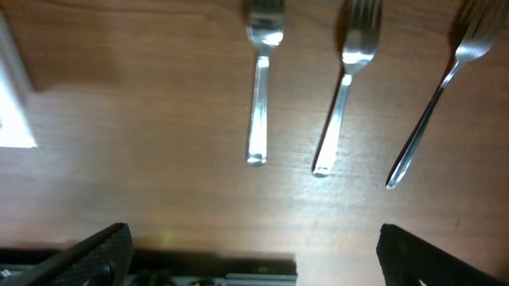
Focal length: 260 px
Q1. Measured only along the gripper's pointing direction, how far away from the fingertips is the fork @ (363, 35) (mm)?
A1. 149 mm

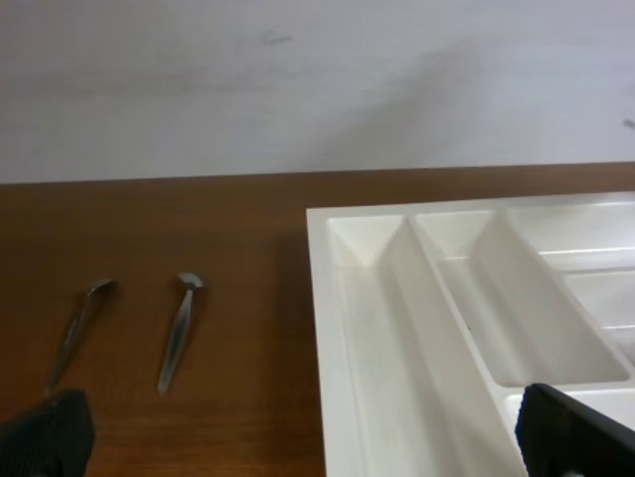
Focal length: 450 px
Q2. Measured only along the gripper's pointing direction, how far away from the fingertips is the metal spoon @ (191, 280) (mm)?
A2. 291 mm

